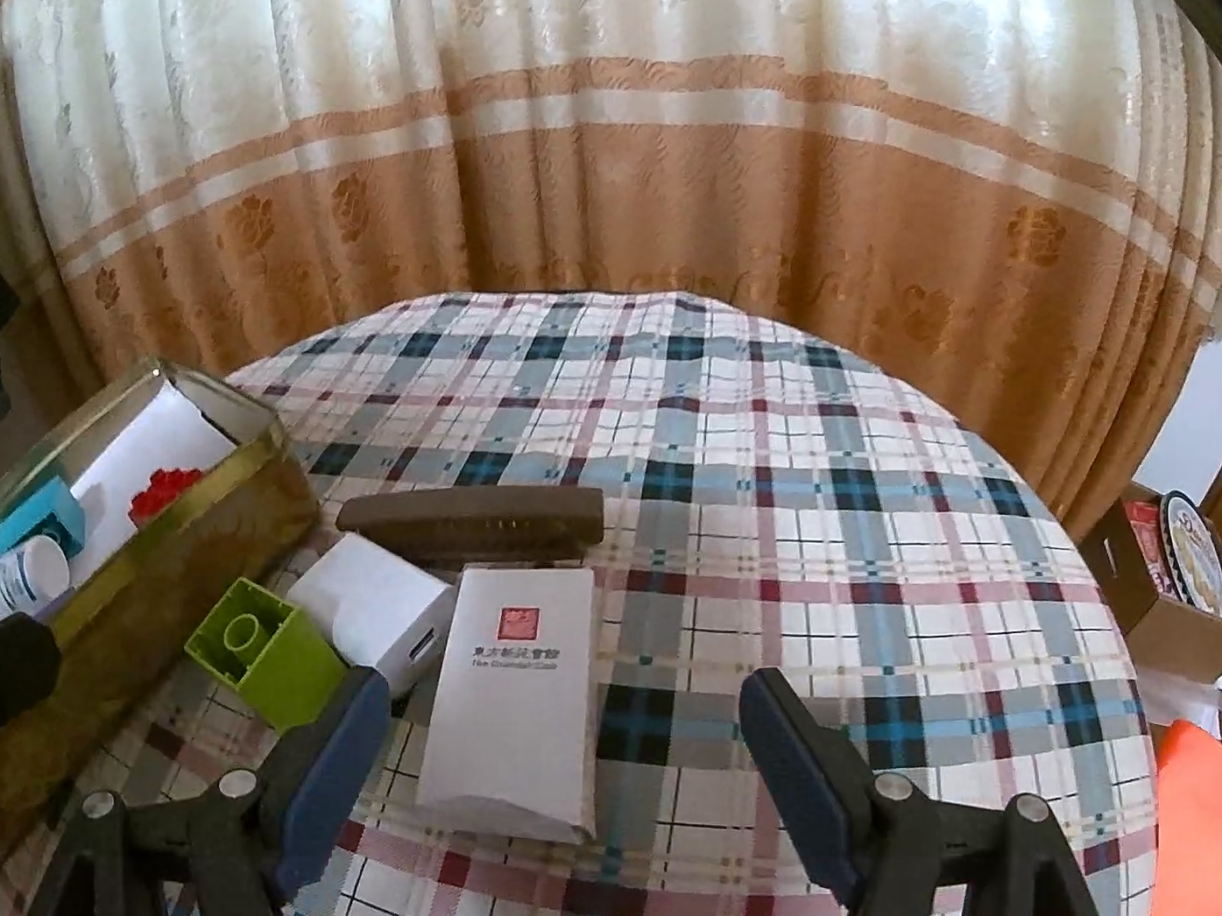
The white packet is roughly 1.7 inches across.
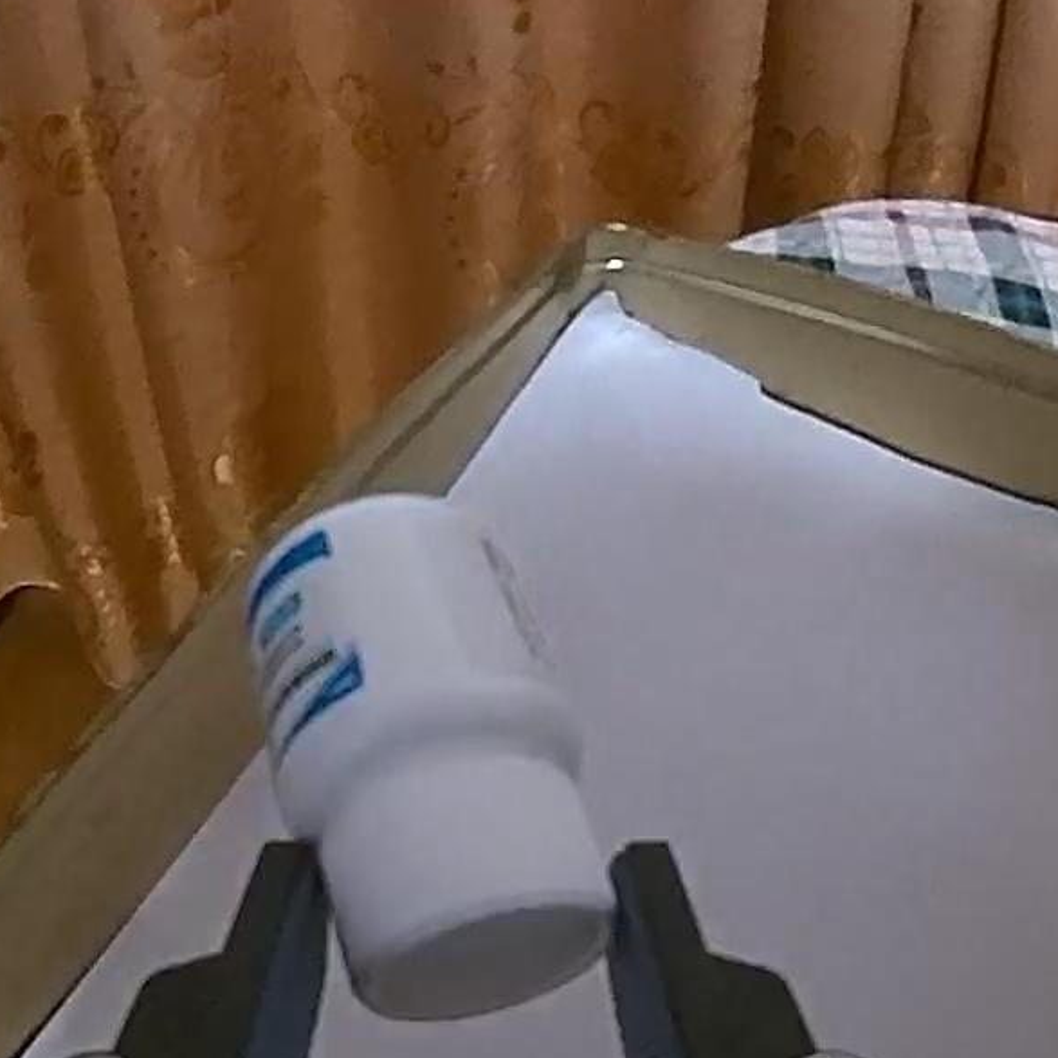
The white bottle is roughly 1.3 inches across.
